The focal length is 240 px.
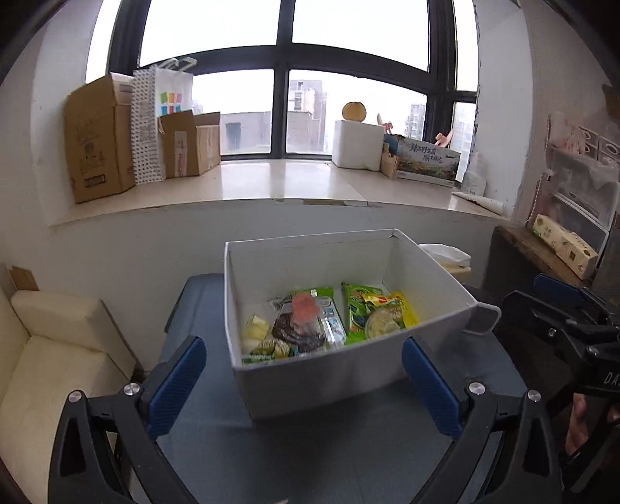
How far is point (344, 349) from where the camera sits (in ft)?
0.608

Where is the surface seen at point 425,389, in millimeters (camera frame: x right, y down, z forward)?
(50, 51, 81)

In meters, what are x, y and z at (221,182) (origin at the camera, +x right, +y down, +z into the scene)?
(-0.217, -0.222, 0.563)

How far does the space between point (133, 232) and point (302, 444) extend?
0.535 meters

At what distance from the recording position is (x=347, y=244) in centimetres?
38.0

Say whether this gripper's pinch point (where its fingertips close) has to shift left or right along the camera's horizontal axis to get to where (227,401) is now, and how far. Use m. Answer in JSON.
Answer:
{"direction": "left", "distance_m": 0.095}

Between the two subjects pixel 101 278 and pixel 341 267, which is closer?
pixel 341 267

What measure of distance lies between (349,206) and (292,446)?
442 millimetres

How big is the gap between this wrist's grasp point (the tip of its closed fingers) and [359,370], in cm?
11.9

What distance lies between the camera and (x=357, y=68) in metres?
0.705

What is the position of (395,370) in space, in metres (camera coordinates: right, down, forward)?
(0.105, 0.120, 0.249)

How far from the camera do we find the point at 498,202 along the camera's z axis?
1.879 feet

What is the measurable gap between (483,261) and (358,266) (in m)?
0.548

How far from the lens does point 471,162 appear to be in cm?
66.2

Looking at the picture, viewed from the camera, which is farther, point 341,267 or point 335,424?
point 341,267

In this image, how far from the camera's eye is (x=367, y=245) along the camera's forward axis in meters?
0.392

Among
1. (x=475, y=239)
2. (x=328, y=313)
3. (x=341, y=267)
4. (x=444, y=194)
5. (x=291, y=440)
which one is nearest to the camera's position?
(x=291, y=440)

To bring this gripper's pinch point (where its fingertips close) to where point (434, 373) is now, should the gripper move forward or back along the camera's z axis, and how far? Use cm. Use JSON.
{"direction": "back", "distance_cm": 5.3}

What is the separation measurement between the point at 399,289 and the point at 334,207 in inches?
8.32

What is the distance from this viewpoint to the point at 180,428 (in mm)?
202

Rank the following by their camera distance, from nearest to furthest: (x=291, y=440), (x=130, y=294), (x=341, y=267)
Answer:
(x=291, y=440), (x=341, y=267), (x=130, y=294)

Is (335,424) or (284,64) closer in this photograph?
(335,424)

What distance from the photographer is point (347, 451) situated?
20.2cm

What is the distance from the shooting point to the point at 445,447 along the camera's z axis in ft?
0.621

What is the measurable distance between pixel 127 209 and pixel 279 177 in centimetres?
40.4

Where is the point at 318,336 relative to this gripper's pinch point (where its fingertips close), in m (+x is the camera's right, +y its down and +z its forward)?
(0.017, 0.059, 0.188)

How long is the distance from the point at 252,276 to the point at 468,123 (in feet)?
3.384
